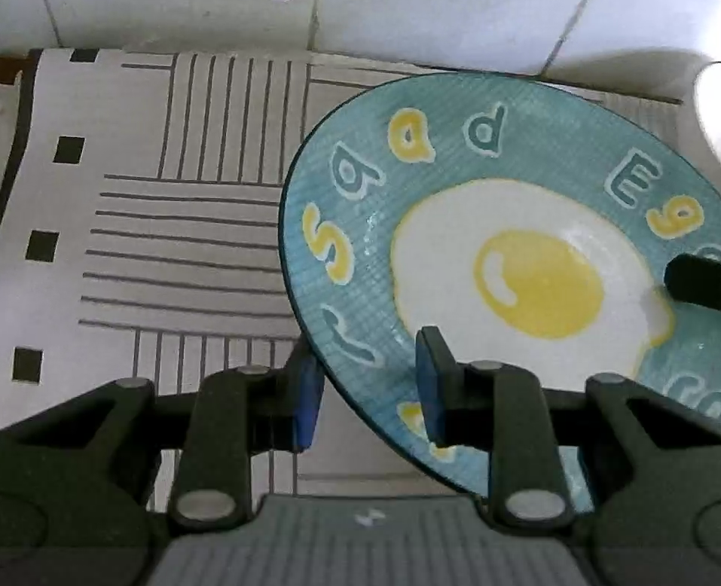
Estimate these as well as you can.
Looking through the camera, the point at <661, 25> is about 0.288 metres away.
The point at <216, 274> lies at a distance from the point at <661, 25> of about 0.303 metres.
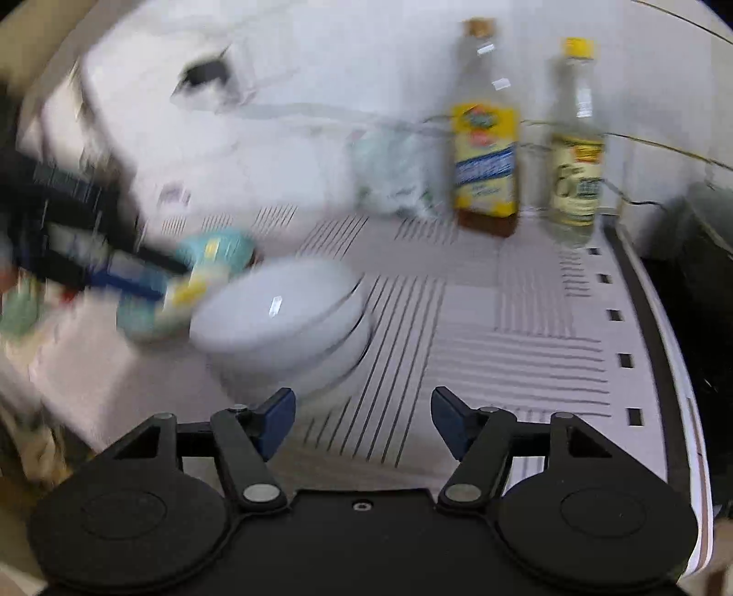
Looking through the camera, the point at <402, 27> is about 0.309 metres away.
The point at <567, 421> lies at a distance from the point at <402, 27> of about 0.455 metres.
